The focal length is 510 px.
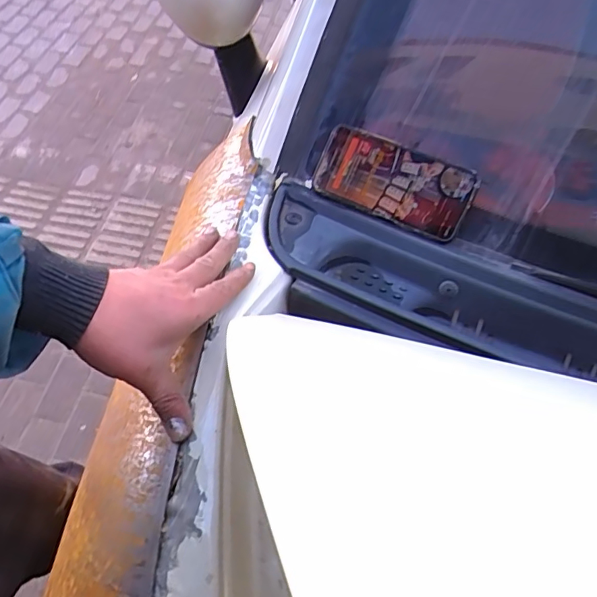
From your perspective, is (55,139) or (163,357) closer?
(163,357)

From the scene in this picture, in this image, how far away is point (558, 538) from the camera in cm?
39.8

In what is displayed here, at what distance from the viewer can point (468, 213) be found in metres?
0.503

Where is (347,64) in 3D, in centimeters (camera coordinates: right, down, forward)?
(5.4, -26.0, 56.8)

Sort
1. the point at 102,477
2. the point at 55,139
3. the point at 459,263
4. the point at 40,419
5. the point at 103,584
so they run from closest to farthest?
1. the point at 103,584
2. the point at 102,477
3. the point at 459,263
4. the point at 40,419
5. the point at 55,139

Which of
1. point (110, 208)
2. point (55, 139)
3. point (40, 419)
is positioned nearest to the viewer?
point (40, 419)

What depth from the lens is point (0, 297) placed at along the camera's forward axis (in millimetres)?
333

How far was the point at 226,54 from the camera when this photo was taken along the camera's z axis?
695 millimetres

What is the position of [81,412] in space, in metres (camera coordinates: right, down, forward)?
(-0.606, 0.318, 1.426)

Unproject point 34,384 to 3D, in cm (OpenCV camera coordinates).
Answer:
(-75.2, 24.6, 145.8)

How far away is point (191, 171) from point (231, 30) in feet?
4.769

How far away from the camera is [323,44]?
565 millimetres

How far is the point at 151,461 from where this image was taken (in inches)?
15.86

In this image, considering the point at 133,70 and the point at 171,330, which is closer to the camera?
the point at 171,330

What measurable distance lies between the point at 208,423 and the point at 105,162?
76.68 inches

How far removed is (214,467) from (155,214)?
1657 mm

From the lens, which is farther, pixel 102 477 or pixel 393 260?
pixel 393 260

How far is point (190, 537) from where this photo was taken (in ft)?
1.191

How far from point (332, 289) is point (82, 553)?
0.305m

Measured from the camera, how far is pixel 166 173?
2.044 meters

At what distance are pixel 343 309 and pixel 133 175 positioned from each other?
1.792 metres

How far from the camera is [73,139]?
6.944 ft

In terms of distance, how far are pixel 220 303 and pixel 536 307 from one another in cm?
29.3
